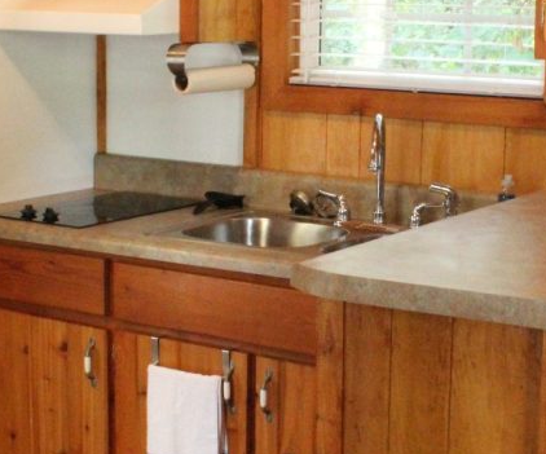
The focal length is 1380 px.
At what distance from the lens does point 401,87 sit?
3.66 meters

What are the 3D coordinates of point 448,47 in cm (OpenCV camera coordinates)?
(46, -47, 361)

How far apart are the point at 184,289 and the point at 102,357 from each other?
33 centimetres

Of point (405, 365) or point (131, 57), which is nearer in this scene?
point (405, 365)

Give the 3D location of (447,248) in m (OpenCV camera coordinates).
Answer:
(0.30, 0.04, 2.38)

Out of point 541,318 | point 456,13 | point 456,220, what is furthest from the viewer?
point 456,13

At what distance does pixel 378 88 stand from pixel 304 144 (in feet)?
0.90

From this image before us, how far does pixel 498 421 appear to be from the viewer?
2.16 m

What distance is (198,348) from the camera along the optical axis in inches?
132

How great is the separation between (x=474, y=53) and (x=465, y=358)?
156 cm

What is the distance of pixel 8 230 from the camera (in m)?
3.64

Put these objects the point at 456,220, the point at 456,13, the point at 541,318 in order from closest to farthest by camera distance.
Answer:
1. the point at 541,318
2. the point at 456,220
3. the point at 456,13

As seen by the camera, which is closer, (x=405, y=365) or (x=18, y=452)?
(x=405, y=365)

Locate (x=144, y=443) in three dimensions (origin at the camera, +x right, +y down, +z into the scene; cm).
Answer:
(-32, 54, 347)

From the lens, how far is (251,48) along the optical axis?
3.80 meters

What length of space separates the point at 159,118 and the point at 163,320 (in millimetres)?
879

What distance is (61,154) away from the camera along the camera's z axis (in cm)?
412

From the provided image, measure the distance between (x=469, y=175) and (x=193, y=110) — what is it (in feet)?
2.90

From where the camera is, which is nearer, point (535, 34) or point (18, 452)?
point (535, 34)

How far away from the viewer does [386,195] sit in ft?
12.0

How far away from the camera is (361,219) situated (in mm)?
3694

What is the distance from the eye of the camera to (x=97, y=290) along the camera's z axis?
3.50 metres

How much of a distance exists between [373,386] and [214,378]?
1.07m
